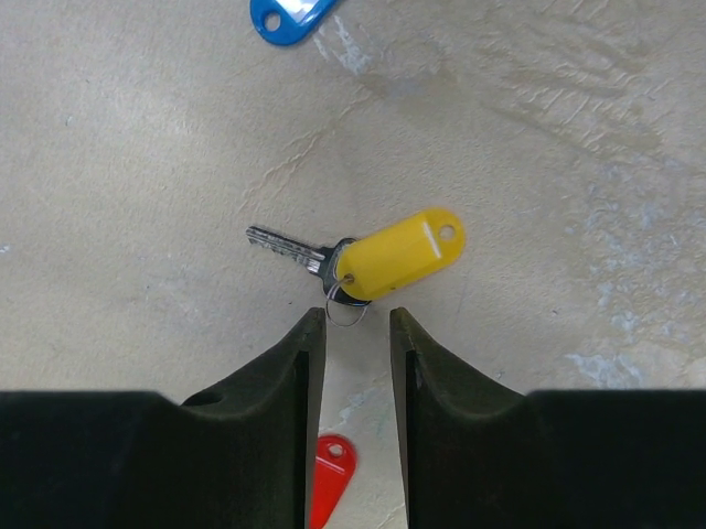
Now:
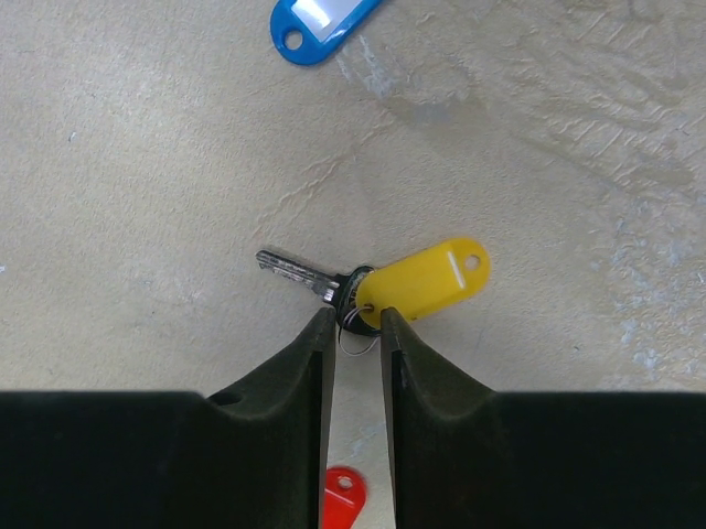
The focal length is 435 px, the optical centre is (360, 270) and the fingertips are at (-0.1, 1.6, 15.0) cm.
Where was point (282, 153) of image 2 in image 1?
[266, 130]
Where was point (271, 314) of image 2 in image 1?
[260, 285]
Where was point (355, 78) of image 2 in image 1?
[332, 56]
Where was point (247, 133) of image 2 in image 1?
[232, 112]
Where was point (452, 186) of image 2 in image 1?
[428, 157]
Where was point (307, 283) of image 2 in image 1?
[293, 256]
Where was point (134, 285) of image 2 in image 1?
[129, 261]
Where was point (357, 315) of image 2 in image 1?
[340, 287]
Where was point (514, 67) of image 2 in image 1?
[482, 40]
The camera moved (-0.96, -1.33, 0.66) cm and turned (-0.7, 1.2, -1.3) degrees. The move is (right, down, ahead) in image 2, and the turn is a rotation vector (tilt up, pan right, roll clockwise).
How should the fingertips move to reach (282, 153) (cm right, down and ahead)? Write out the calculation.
Same point in image 1: (266, 130)
Lens distortion: small
Without the rotation = (266, 130) rotated by (0.7, -1.2, 1.3) degrees = (259, 121)
Shift in y = 121 - 153 = -32 px
Pixels from centre = 121 - 270 = -149 px
Depth = (focal length · move down - pixels from centre · move ahead) / shift = (435 · (-1.33) - (-149) · 0.66) / (-32) = (-578.55 - (-98.34)) / (-32) = -480.21 / (-32) = 15.0 cm
Right of the camera = (x - centre x) · depth / focal length = (282 - 360) · 15.0 / 435 = -2.7 cm
Down from the camera = (y - centre y) · depth / focal length = (153 - 270) · 15.0 / 435 = -4.0 cm
Offset = (right, down, depth) - fingertips = (-2.7, -4.0, 15.0) - (-0.1, 1.6, 15.0) = (-2.6, -5.6, 0.0) cm
Between the fingers? no
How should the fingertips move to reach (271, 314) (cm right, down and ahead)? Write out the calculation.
Same point in image 1: (260, 285)
Lens distortion: small
Without the rotation = (260, 285) rotated by (0.7, -1.2, 1.3) degrees = (250, 277)
Shift in y = 277 - 314 = -37 px
Pixels from centre = 277 - 270 = 7 px
Depth = (focal length · move down - pixels from centre · move ahead) / shift = (435 · (-1.33) - 7 · 0.66) / (-37) = (-578.55 - 4.62) / (-37) = -583.17 / (-37) = 15.8 cm
Right of the camera = (x - centre x) · depth / focal length = (271 - 360) · 15.8 / 435 = -3.2 cm
Down from the camera = (y - centre y) · depth / focal length = (314 - 270) · 15.8 / 435 = 1.6 cm
Offset = (right, down, depth) - fingertips = (-3.2, 1.6, 15.8) - (-0.1, 1.6, 15.0) = (-3.1, 0.0, 0.8) cm
Between the fingers? maybe
